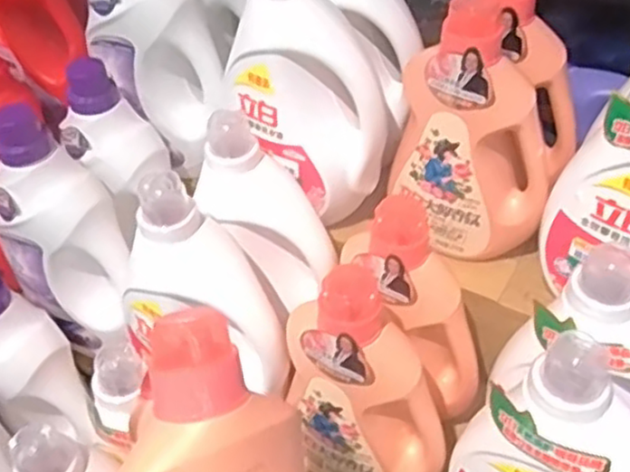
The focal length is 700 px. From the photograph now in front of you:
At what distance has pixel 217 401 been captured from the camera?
0.427 meters

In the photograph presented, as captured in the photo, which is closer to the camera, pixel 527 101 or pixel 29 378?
pixel 527 101

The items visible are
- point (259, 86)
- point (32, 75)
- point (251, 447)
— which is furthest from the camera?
point (32, 75)

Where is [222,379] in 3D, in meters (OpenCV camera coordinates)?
(-0.058, 0.089, 0.432)

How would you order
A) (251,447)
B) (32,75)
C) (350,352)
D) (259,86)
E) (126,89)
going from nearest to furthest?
(251,447) < (350,352) < (259,86) < (126,89) < (32,75)

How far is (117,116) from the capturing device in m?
0.870

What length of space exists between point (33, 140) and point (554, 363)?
0.603m

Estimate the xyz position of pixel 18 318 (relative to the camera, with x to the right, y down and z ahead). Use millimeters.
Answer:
(-353, 99, 819)

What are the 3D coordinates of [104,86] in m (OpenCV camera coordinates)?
(-0.263, -0.187, 0.863)

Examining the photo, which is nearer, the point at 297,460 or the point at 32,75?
the point at 297,460

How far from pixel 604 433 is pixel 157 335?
36.3 centimetres

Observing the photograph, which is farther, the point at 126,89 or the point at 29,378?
the point at 126,89

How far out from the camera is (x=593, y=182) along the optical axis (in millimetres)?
685

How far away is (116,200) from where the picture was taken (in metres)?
0.884

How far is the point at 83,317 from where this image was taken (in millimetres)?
920

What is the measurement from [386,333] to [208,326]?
25.2cm

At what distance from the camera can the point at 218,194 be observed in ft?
2.597

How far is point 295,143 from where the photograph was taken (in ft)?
2.691

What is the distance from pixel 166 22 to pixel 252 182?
23.4 centimetres

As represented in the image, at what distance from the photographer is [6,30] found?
0.995 m

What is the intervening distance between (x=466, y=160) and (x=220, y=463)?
0.467 meters

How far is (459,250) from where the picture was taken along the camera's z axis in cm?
84.9

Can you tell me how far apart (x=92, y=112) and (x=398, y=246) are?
0.433 m
